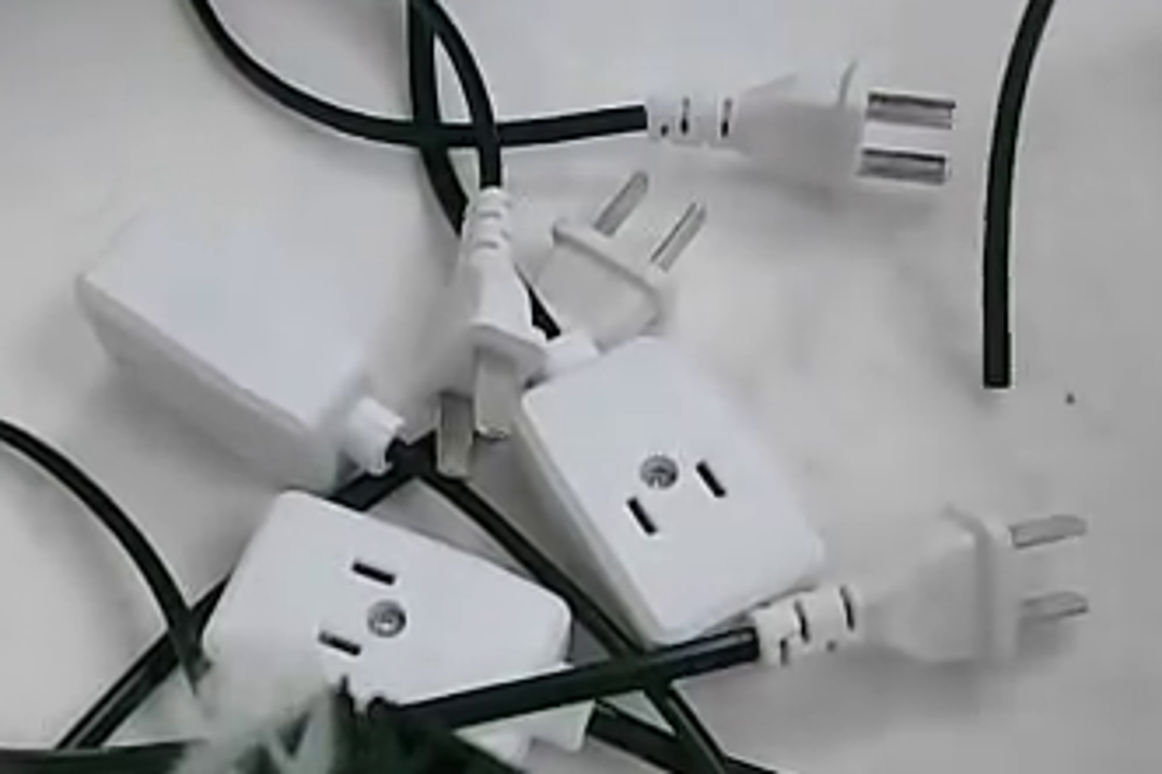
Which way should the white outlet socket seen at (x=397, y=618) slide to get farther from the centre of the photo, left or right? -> left
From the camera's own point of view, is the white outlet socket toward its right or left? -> left
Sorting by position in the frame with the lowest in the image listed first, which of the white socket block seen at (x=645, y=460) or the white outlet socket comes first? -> the white outlet socket
